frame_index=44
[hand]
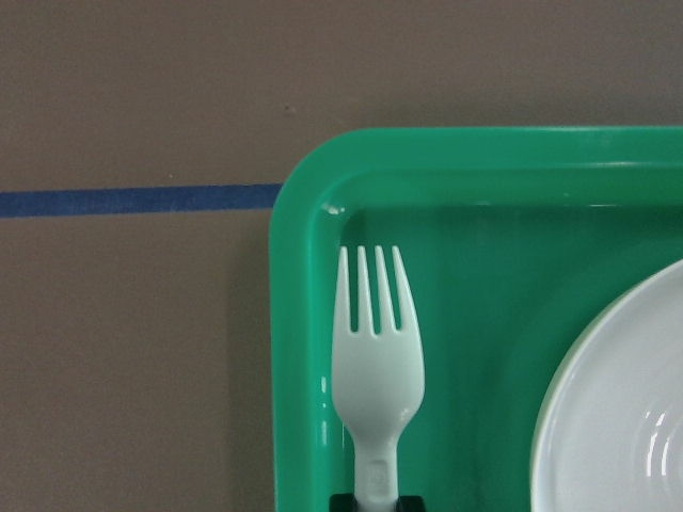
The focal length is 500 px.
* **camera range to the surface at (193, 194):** 19.8 centimeters
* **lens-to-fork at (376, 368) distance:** 14.0 centimeters
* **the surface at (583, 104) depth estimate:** 20.0 centimeters
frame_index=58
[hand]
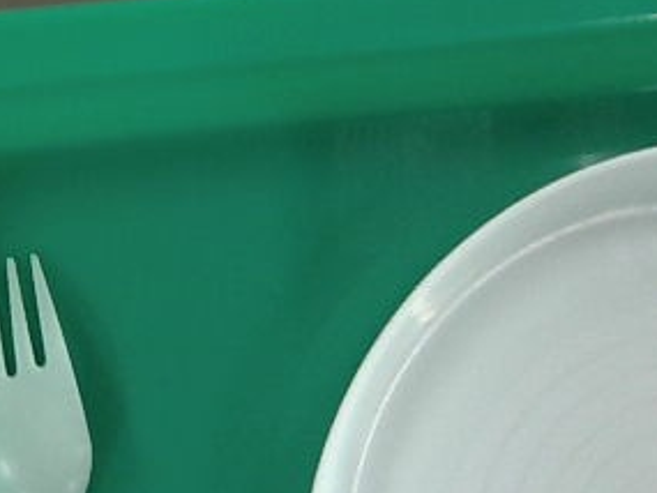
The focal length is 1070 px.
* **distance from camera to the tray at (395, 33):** 20.5 centimeters
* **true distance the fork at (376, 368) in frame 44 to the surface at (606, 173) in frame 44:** 10.7 centimeters
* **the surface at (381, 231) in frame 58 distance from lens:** 24.0 centimeters
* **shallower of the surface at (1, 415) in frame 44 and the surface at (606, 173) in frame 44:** The surface at (606, 173) in frame 44
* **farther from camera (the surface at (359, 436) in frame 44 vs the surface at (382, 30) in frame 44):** The surface at (382, 30) in frame 44
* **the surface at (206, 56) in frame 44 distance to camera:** 19.5 centimeters
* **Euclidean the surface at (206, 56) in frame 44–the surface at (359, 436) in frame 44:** 15.3 centimeters
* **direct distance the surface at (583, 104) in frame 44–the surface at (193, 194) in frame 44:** 16.1 centimeters
